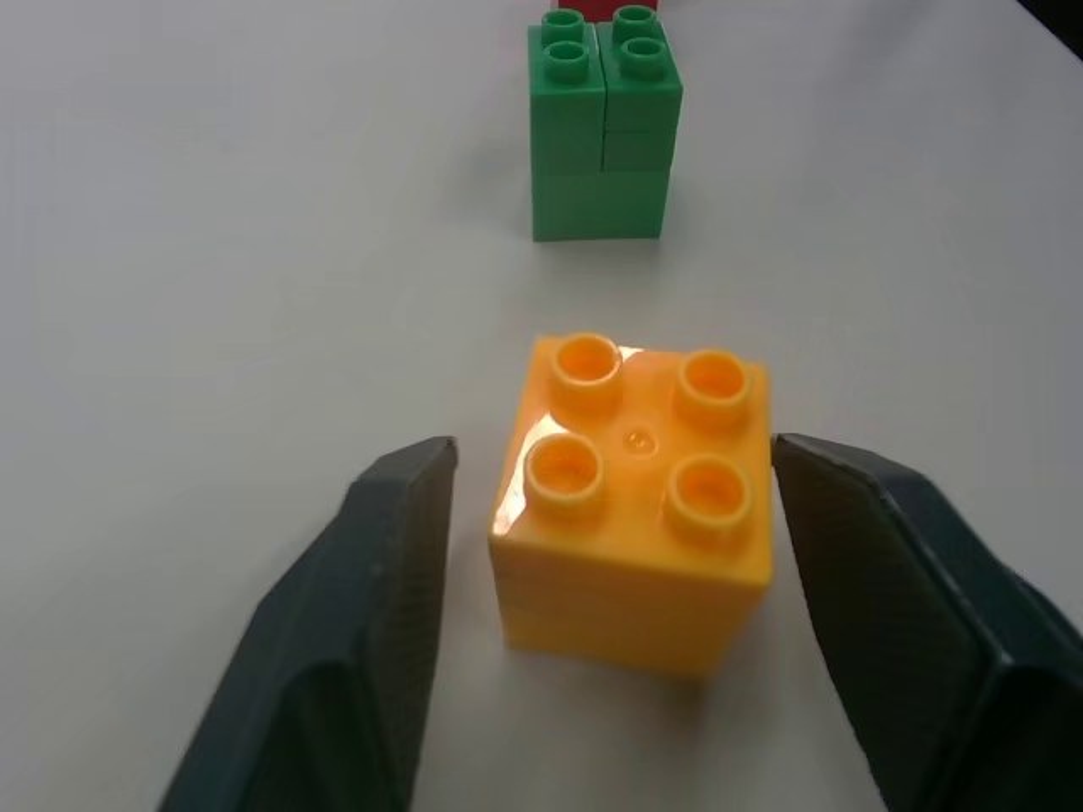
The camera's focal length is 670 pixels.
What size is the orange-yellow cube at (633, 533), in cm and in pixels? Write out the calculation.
Physical size ≈ 4.4 cm
Endpoints: (611, 661), (666, 353)
Apparent size = sqrt((666 - 611)^2 + (661 - 353)^2) = 313 px
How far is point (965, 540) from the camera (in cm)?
6.5
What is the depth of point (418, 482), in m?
0.08
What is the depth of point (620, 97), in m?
0.13
